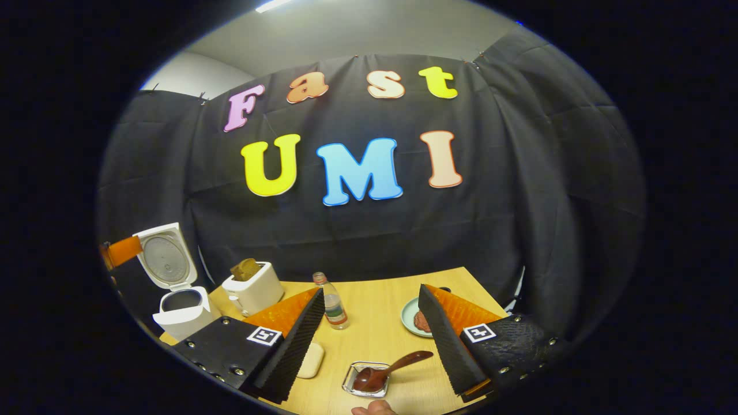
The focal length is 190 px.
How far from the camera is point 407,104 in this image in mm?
787

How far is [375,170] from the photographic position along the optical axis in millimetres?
800

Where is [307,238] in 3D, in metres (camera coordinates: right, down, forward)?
(-0.294, 0.149, 0.817)

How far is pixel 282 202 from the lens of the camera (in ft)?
2.63

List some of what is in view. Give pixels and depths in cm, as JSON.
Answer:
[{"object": "wooden table", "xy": [369, 300], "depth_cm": 57.6}]

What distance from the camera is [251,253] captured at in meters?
0.81

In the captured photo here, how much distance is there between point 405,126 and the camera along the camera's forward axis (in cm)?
79.1

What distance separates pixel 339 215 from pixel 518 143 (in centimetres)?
98.5

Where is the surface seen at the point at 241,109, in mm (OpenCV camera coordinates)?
(-733, -648, 704)

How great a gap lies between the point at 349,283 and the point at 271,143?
83.2cm

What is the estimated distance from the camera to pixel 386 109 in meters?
0.79

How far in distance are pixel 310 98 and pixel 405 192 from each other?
74.9cm

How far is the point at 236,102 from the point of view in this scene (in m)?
0.68

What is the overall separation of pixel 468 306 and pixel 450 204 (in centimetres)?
76.5

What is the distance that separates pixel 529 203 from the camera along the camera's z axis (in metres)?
0.63
